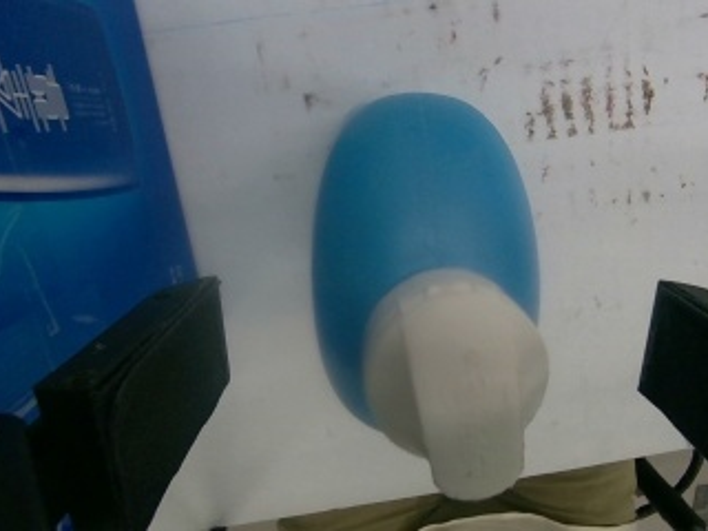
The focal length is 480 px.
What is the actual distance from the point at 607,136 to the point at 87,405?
27.2cm

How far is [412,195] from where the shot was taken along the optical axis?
9.8 centimetres

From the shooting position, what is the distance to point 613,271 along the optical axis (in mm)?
277

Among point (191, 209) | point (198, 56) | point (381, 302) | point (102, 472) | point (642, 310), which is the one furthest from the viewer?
point (642, 310)

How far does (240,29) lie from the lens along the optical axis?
236 millimetres

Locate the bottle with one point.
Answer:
(419, 242)

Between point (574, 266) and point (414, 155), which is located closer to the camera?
point (414, 155)

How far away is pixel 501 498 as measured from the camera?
0.479m

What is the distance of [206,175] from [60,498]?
20.9 centimetres

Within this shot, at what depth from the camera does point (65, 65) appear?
0.164 metres

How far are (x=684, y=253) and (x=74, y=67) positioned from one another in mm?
318

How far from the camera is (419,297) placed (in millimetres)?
84

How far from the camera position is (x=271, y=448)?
12.05 inches

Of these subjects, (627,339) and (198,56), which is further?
(627,339)

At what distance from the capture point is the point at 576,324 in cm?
28.7

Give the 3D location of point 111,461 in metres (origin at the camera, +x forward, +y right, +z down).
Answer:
(0.065, -0.032, 0.026)

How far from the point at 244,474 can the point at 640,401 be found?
0.263 metres

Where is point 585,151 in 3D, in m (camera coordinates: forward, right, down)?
(0.256, 0.127, -0.063)
